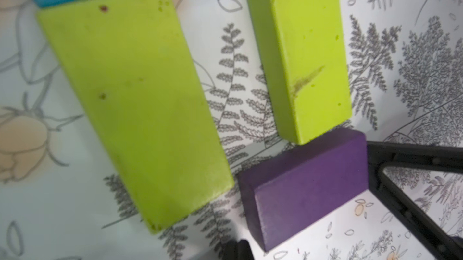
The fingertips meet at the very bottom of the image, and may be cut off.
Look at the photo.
How far apart are the fingertips and the purple block (metres)? A rough figure will do. Digits only. 0.04
